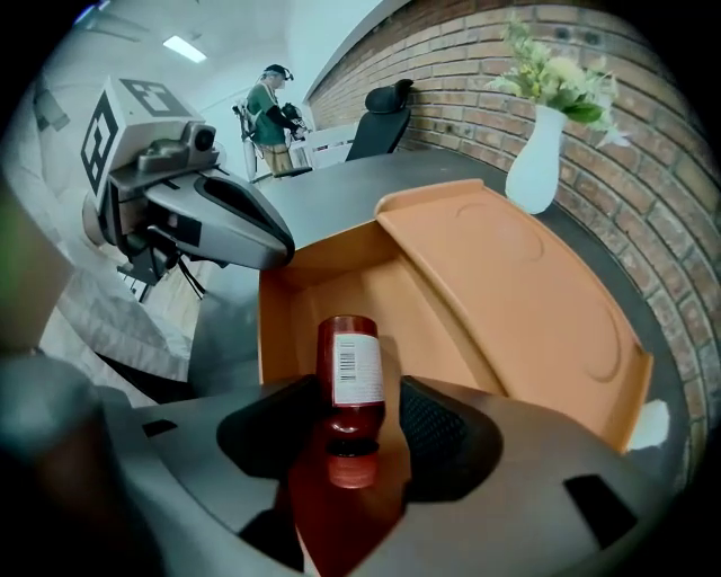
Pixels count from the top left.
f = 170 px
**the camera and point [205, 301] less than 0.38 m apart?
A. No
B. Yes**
B

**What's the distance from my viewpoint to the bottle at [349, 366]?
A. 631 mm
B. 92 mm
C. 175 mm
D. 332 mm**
B

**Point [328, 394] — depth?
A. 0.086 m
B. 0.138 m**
A

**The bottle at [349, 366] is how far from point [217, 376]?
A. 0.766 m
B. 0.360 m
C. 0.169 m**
C

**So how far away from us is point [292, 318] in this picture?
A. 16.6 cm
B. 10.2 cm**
A

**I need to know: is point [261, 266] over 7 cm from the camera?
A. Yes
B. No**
A

